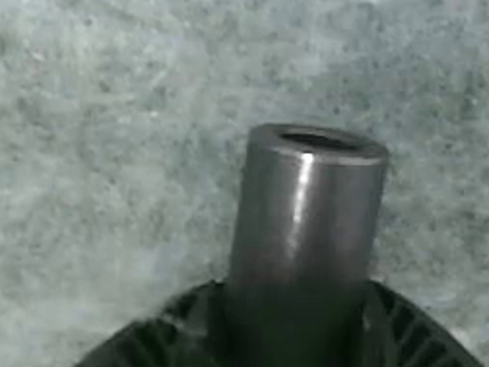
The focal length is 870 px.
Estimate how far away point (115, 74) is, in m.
0.135
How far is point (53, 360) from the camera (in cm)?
13.4
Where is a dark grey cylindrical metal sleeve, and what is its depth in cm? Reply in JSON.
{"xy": [313, 179], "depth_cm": 11.4}
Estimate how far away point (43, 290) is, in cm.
13.3
